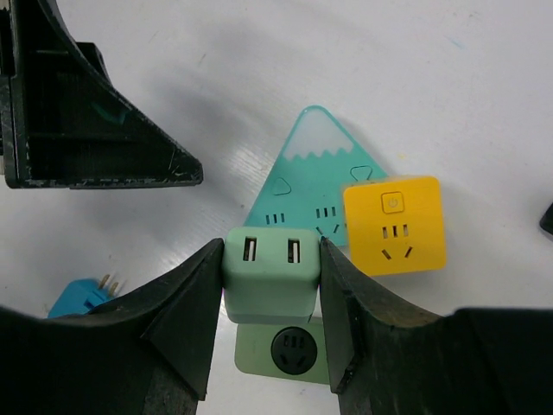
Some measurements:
Operator: Lowering the maximum range of a depth filter until one of the teal adapter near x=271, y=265 or the yellow cube socket block near x=394, y=216 is dropped, which goes first?
Robot: The yellow cube socket block.
Operator: If this photo were rotated 180 degrees, which would then sit nearer the top edge, the teal adapter or the teal plastic power strip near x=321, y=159?
Robot: The teal adapter.
Operator: Making a collage where they overlap and the real depth order is kept, which of the teal adapter or the teal plastic power strip goes behind?
Robot: The teal plastic power strip.
Operator: From the camera's view, is it false that the yellow cube socket block near x=394, y=216 is to the right of the gripper?
Robot: No.
